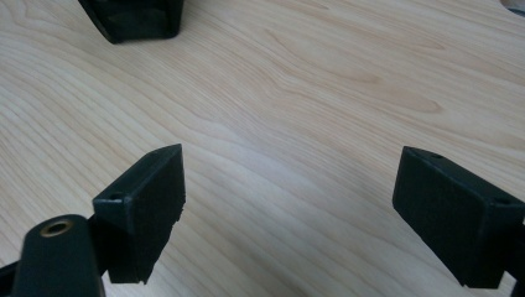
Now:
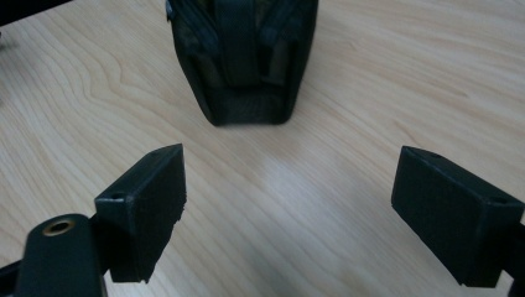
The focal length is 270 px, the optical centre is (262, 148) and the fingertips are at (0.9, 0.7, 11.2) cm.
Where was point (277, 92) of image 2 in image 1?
[159, 4]
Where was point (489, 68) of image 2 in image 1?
out of view
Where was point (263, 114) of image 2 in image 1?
[152, 29]
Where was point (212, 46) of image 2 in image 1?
out of view
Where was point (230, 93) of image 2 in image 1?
[115, 6]
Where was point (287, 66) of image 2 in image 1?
out of view
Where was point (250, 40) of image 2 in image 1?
out of view
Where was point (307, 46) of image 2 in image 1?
out of view
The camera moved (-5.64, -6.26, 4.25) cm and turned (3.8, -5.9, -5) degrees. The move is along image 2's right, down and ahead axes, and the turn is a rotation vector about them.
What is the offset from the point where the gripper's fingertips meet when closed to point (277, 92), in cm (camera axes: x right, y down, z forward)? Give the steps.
Match in image 1: (159, 4)
Lens distortion: small
Corrected for the turn = (159, 4) rotated by (-3.8, 5.9, 5) degrees = (204, 23)
Shift in x = 204 − 277 = -73 px
Pixels from centre = 204 − 262 = -58 px
Depth = (focal length × move right − pixels from centre × move ahead) ÷ shift = (270 × (-5.64) − (-58) × 4.25) ÷ (-73) = (-1522.8 − (-246.5)) ÷ (-73) = -1276.3 ÷ (-73) = 17.5 cm
Right of the camera = (x − centre x) × depth ÷ focal length = (277 − 262) × 17.5 ÷ 270 = 1.0 cm
Down from the camera = (y − centre y) × depth ÷ focal length = (92 − 148) × 17.5 ÷ 270 = -3.6 cm
From the fingertips = (right, down, depth) − fingertips = (1.0, -3.6, 17.5) − (0.9, 0.7, 11.2) = (0.1, -4.3, 6.3) cm
Between the fingers? no
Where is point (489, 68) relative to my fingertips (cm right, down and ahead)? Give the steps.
Match in image 1: out of view, so can't triangulate
Depth by eye ≈ 21.0 cm
Right of the camera ≈ 17.9 cm
Down from the camera ≈ -6.3 cm
From the fingertips = (right, down, depth) − fingertips = (17.9, -6.3, 21.0) − (0.9, 0.7, 11.2) = (17.0, -7.0, 9.8) cm
Between the fingers? no
